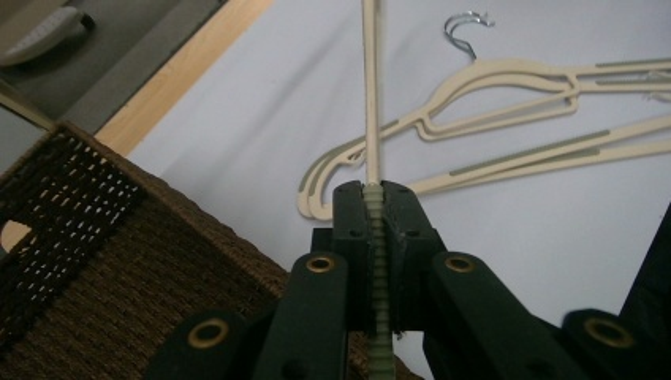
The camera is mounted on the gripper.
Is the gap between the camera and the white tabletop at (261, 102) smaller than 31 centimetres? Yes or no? No
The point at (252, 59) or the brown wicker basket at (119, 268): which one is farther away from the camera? The point at (252, 59)
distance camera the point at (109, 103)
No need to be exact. 135 centimetres
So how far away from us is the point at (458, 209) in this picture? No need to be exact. 31 centimetres
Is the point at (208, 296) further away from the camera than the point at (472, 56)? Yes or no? No
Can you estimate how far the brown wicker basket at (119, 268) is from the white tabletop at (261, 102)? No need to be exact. 23 centimetres
